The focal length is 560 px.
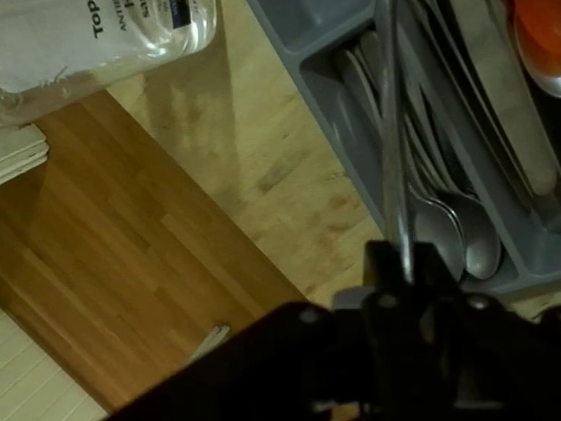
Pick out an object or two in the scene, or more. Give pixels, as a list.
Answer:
- knife [390,135]

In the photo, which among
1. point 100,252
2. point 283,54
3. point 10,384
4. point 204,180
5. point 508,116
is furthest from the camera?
point 10,384

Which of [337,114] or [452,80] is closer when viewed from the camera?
[452,80]

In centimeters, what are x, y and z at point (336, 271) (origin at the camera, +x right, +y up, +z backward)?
(4.5, -4.8, -43.8)

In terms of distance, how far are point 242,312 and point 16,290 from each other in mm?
1075

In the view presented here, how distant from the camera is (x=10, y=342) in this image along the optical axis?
2.344m

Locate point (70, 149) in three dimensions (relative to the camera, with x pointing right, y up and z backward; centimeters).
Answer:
(-66.4, 19.4, -178.2)

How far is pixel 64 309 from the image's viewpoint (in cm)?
220.9

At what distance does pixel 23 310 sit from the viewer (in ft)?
7.670

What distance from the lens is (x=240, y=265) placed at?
169.9 centimetres

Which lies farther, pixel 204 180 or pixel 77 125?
pixel 77 125

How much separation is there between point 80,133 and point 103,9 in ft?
5.078

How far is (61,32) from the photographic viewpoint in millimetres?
263

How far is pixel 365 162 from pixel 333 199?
0.065 m

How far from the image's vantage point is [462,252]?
350 millimetres

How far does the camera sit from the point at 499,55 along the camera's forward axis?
0.290 metres

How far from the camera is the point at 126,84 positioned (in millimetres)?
442

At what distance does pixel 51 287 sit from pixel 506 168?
7.011 ft
